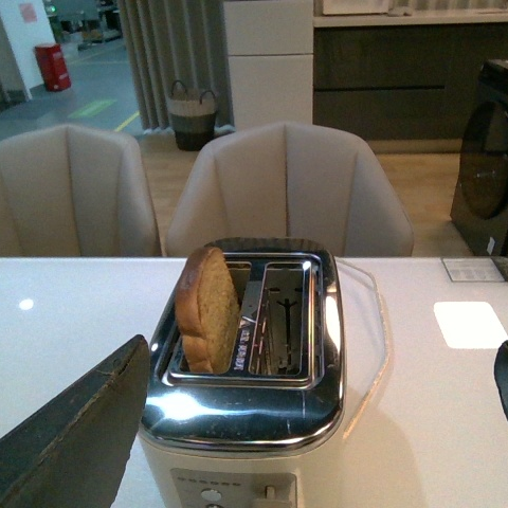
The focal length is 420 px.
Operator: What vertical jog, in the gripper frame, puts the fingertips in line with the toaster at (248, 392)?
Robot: 14.7 cm down
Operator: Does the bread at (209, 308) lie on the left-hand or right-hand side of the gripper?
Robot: left
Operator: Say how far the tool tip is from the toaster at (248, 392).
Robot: 19.5 cm
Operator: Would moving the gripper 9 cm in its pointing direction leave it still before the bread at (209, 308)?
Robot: yes
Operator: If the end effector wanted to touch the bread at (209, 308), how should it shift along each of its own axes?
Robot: 6.9 cm left, 12.6 cm down and 18.7 cm forward
